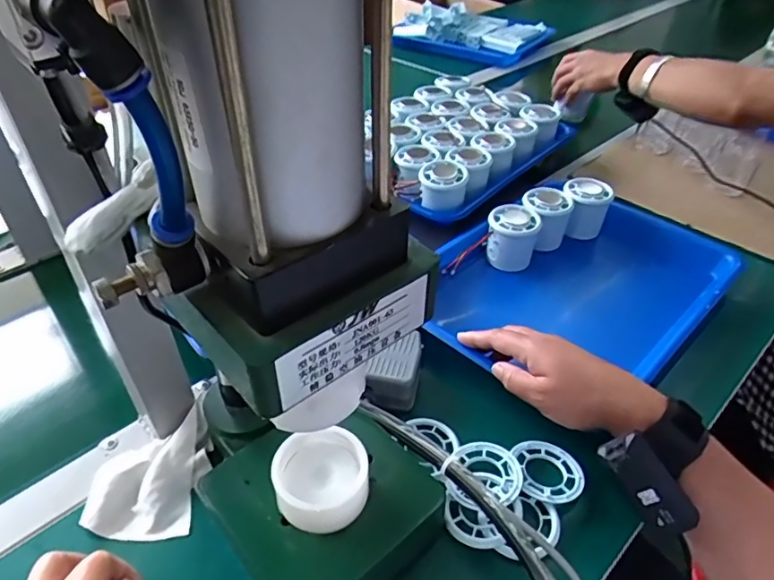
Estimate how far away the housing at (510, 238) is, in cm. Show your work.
Edges: (513, 203), (513, 272)
Actual size ≈ 7.6 cm
Size in the image = 272 − 203 = 69 px
Focal length ≈ 550 px
Distance from the camera = focal length × actual size / size in the image = 550 × 7.6 / 69 = 60.6 cm
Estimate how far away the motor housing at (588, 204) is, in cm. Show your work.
Edges: (587, 177), (587, 240)
Actual size ≈ 7.5 cm
Size in the image = 240 − 177 = 63 px
Distance from the camera = focal length × actual size / size in the image = 550 × 7.5 / 63 = 65.5 cm
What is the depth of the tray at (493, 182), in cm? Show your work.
Edges: (405, 202), (578, 127)
Actual size ≈ 25.7 cm
Size in the image = √((578 − 405)² + (202 − 127)²) = 189 px
Distance from the camera = focal length × actual size / size in the image = 550 × 25.7 / 189 = 74.8 cm
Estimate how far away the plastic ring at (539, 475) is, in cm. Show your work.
Edges: (510, 449), (582, 492)
Actual size ≈ 6.4 cm
Size in the image = √((582 − 510)² + (492 − 449)²) = 84 px
Distance from the camera = focal length × actual size / size in the image = 550 × 6.4 / 84 = 41.9 cm
